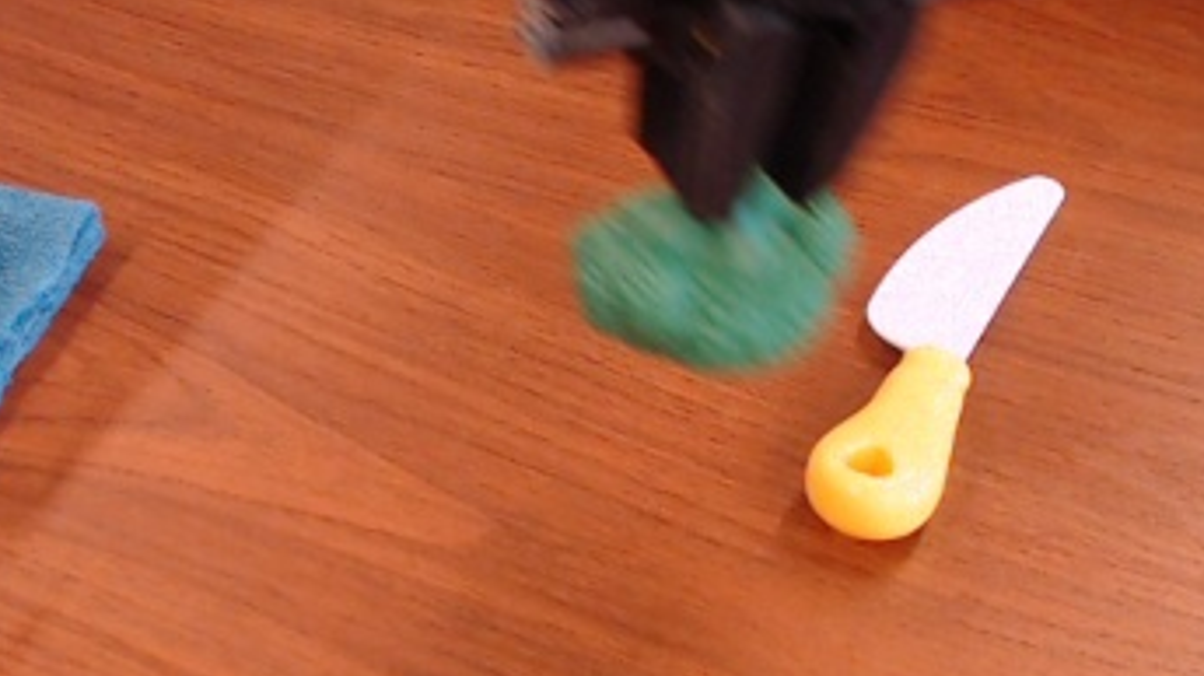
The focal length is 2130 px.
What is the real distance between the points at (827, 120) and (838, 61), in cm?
1.2
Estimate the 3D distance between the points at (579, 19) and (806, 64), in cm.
6.0
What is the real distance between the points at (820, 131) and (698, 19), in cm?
4.5
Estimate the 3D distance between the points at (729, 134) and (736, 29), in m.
0.03
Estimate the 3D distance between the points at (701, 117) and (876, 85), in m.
0.04
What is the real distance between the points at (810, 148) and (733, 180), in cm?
2.0
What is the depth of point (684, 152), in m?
0.37
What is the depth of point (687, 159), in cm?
36.9
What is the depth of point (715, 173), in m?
0.37
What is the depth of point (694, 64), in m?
0.35
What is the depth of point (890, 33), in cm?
36.3
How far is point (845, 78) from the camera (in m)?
0.37
